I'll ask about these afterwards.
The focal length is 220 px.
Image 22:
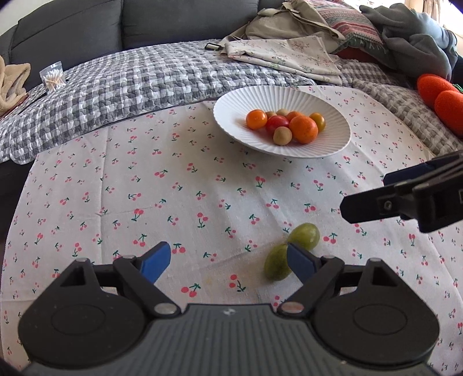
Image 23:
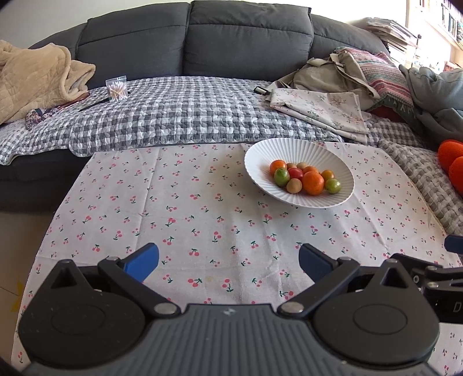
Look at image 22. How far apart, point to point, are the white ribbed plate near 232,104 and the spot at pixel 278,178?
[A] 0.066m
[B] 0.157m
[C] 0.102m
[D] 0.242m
B

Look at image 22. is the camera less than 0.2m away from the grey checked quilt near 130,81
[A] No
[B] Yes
A

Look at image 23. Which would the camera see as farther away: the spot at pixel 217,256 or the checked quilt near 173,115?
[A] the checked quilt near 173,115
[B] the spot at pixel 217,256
A

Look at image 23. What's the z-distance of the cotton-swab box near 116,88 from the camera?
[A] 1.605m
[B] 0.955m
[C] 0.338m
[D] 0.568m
D

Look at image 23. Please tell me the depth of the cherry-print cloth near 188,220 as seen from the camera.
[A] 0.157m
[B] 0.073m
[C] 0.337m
C

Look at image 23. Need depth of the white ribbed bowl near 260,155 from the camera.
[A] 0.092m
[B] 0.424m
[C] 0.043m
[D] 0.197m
B

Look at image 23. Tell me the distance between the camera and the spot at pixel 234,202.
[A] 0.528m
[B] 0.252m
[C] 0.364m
C

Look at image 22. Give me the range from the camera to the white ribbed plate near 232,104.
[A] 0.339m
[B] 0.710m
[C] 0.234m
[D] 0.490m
A

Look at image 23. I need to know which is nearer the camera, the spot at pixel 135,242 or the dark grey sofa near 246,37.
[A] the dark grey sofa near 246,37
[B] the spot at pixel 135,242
B

